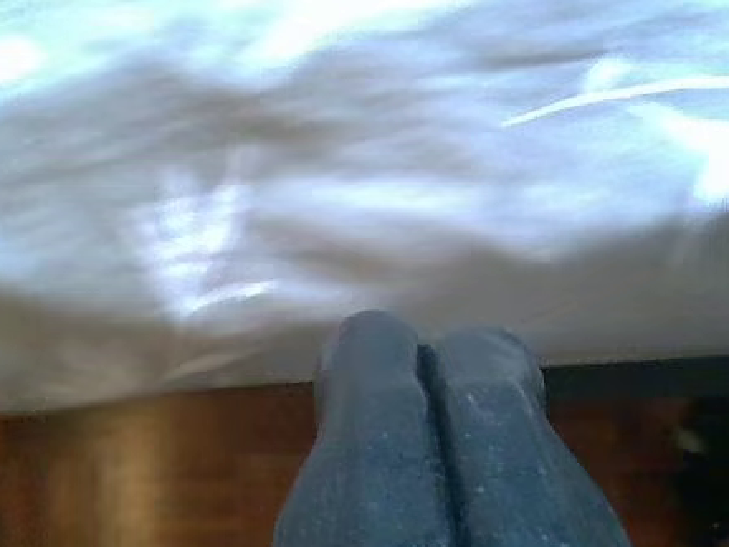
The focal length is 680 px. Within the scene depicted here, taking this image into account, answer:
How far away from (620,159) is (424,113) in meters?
0.073

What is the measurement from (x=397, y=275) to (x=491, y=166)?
5.3cm

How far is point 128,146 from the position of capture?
10.04 inches

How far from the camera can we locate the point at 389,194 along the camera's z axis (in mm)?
248

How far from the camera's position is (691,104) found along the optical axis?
0.783 ft

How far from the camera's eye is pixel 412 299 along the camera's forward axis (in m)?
0.259

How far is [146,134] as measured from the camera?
25.4 centimetres

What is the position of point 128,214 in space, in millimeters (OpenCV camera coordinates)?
(-91, -23, 258)

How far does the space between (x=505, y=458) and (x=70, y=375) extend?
0.285m

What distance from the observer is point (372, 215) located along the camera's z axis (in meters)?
0.249

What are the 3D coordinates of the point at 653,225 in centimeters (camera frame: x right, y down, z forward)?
(10.6, -1.7, 24.3)

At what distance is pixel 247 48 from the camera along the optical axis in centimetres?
24.9

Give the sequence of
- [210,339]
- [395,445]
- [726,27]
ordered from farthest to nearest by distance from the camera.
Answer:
[210,339] > [726,27] > [395,445]

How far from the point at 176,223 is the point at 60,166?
0.049 m

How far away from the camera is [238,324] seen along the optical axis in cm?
27.0

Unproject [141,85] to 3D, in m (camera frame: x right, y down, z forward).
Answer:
(-0.083, -0.070, 0.253)

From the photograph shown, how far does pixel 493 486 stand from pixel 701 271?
0.230m

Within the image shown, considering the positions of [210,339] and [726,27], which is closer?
[726,27]

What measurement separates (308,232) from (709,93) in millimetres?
153

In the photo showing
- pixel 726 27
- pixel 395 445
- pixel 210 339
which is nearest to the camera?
pixel 395 445

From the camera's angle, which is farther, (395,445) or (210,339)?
(210,339)

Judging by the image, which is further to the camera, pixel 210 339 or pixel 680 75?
pixel 210 339

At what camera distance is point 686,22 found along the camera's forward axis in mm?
240
